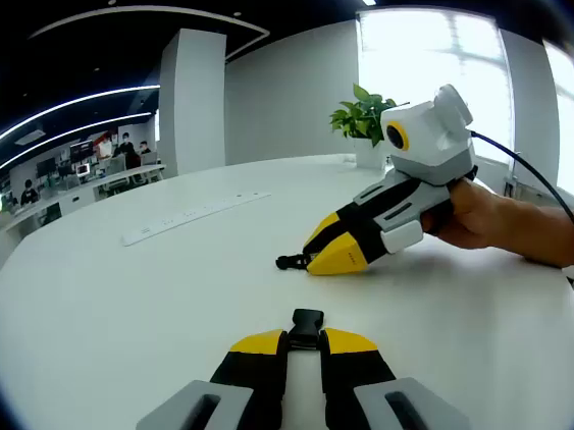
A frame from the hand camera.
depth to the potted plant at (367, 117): 72 cm
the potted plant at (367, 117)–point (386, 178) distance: 64 cm
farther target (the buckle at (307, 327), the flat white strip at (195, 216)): The flat white strip
